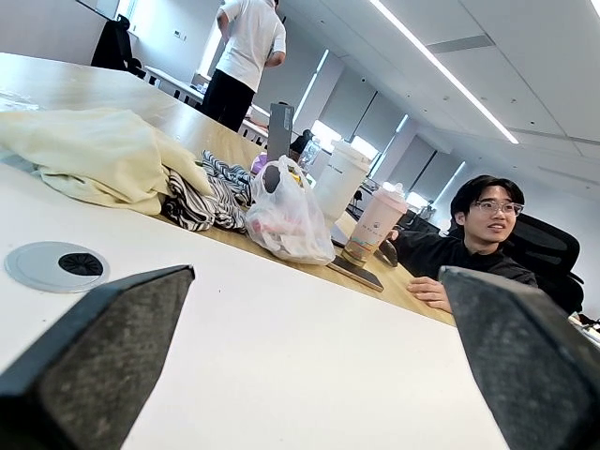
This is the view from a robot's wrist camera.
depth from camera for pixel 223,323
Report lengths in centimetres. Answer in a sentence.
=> The camera is separated from pixel 223,323 by 25.1 centimetres.
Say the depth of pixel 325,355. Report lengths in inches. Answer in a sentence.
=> Pixel 325,355 sits 11.3 inches from the camera.
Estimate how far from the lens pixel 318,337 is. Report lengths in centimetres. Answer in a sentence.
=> The estimated depth of pixel 318,337 from the camera is 30.7 centimetres.
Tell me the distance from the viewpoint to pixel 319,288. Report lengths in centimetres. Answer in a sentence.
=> The depth of pixel 319,288 is 40.9 centimetres.
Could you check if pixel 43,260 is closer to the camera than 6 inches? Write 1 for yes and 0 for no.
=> 0
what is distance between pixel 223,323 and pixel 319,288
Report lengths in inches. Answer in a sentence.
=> As the crow flies, pixel 223,323 to pixel 319,288 is 7.2 inches.
